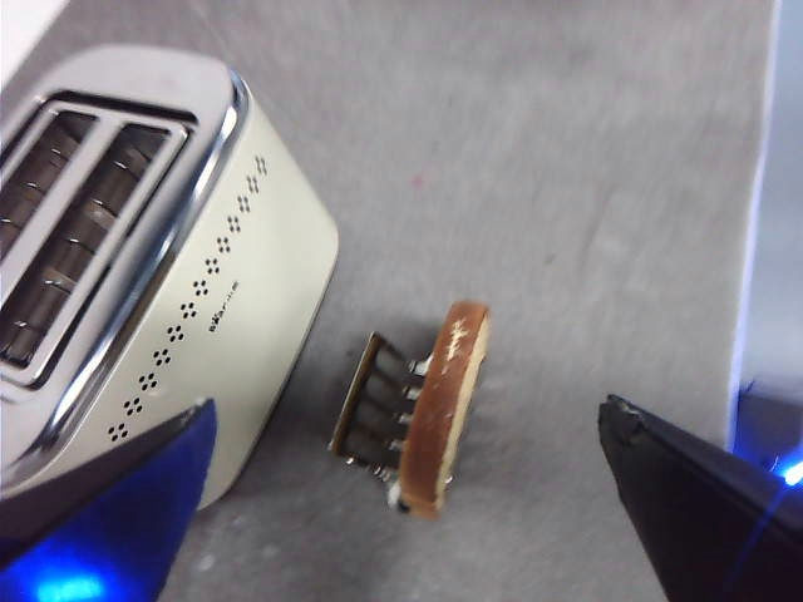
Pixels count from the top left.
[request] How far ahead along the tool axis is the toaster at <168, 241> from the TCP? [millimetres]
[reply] about 158 mm
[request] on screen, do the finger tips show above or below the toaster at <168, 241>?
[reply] below
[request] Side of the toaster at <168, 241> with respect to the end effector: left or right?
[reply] left
